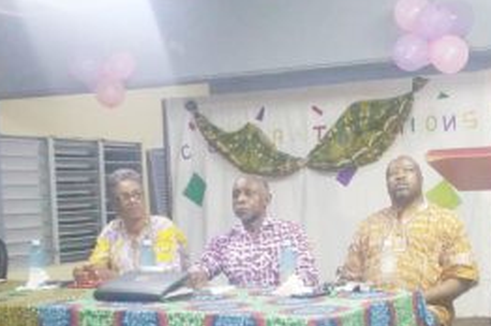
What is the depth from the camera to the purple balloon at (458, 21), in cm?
416.0
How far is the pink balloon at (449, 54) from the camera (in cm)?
416.0
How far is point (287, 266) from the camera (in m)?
3.125
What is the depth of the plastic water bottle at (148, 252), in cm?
349.0
